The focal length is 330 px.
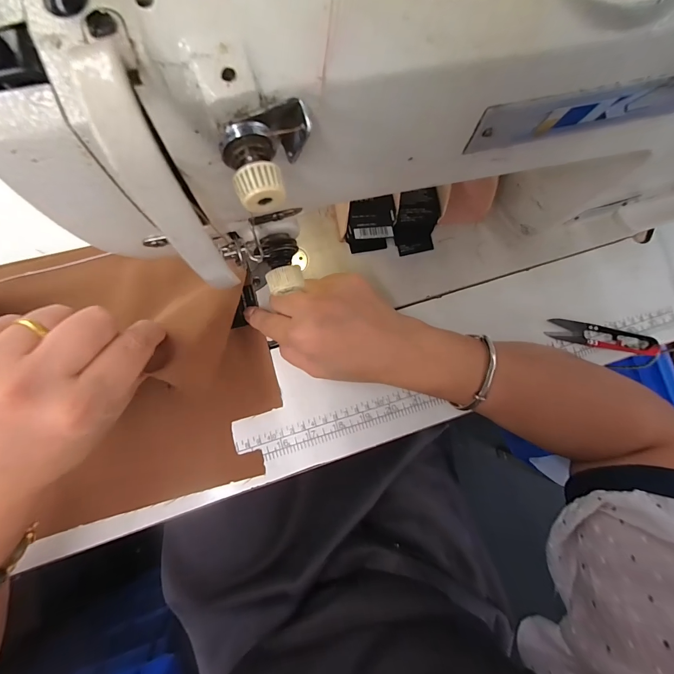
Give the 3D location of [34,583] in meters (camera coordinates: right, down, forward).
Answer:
(-0.614, 0.498, 0.691)

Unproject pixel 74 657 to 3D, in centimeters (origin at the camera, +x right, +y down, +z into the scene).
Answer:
(-52.5, 63.9, 68.8)

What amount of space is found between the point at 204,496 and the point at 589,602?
0.950ft

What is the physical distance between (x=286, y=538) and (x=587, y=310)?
0.403 meters

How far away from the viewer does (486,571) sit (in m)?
0.473

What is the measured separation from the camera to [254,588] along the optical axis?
13.94 inches

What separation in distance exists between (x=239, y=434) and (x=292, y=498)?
172 millimetres

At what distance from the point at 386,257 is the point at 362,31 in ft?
0.753

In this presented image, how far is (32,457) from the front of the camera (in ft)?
0.533

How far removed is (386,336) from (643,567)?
211mm

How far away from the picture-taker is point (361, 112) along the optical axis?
11.3 centimetres

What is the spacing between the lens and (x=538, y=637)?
0.287 metres

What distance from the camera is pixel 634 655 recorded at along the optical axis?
19.6cm

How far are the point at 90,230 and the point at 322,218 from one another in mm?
216

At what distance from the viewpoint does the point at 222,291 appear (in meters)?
0.266

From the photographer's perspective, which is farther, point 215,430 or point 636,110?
point 215,430

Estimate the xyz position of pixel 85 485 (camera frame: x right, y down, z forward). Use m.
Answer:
(-0.209, 0.123, 0.280)

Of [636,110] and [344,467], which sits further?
[344,467]

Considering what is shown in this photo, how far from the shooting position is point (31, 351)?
157 mm

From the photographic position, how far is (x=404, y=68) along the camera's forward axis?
0.102 metres

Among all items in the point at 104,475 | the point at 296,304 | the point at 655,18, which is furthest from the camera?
the point at 104,475

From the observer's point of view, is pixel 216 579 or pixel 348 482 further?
pixel 348 482

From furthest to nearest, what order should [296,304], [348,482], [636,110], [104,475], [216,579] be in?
[348,482] > [216,579] > [104,475] > [296,304] > [636,110]
